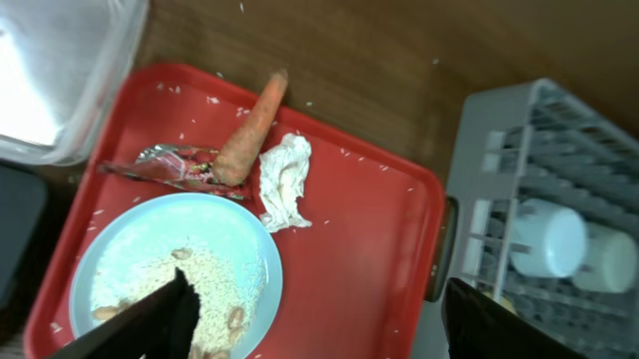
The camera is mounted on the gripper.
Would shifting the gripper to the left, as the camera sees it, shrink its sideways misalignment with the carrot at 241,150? yes
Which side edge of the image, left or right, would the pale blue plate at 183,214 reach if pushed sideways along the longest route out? right
